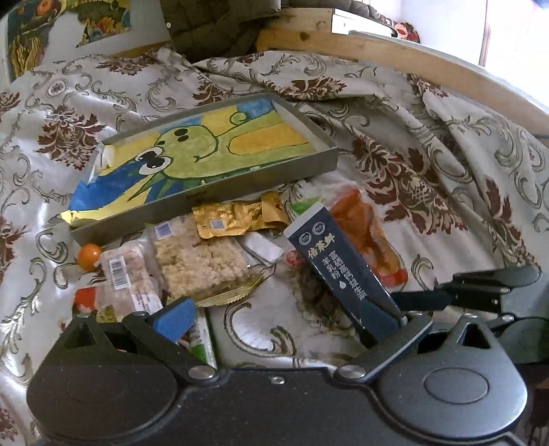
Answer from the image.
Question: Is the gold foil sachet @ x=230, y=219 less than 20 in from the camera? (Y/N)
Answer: Y.

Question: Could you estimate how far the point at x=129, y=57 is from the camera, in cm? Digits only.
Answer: 67.8

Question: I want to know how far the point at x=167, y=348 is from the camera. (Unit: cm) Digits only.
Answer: 6.8

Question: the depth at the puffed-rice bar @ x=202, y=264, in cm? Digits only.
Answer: 21.7

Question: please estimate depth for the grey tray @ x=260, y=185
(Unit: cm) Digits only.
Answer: 29.4

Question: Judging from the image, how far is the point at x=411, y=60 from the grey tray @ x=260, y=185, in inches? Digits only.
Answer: 15.7

